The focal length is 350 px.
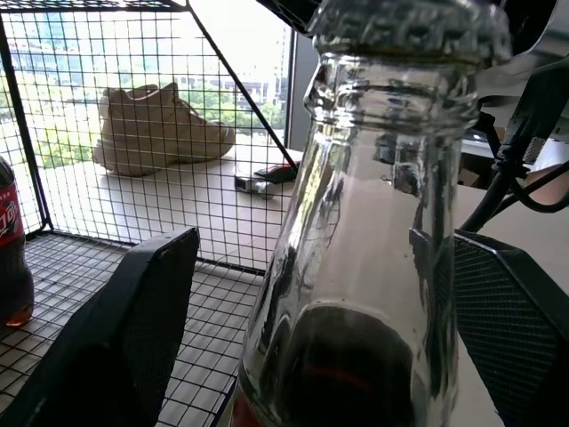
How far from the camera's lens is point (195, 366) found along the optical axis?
0.199 meters

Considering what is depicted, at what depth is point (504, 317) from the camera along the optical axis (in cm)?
6.9

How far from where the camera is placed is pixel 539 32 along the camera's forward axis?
133mm

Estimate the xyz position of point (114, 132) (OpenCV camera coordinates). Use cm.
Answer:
(-24.8, -11.4, 50.5)

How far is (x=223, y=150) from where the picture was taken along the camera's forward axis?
63.5cm

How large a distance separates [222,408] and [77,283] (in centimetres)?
16.6

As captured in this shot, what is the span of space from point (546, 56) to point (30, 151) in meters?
0.396

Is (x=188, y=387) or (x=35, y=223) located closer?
(x=188, y=387)

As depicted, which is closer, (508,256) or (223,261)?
(508,256)

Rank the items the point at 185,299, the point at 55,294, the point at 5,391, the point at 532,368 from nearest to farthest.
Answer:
the point at 532,368 → the point at 185,299 → the point at 5,391 → the point at 55,294

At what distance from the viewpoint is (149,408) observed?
7.0 centimetres

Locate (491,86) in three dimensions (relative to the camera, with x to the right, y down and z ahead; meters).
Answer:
(0.090, -0.055, 0.152)

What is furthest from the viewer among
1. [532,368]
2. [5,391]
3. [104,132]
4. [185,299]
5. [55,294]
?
[104,132]

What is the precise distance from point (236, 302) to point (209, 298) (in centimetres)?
2.1

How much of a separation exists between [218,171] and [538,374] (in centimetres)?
50.4

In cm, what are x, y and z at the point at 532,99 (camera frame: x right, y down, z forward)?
(11.2, -5.1, 15.7)

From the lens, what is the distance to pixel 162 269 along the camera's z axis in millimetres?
72

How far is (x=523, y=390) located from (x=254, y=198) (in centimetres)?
39.1

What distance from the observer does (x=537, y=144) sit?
173mm

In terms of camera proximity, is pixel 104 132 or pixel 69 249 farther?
pixel 104 132

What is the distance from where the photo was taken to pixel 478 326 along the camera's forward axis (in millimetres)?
77

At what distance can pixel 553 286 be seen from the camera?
6.5 cm
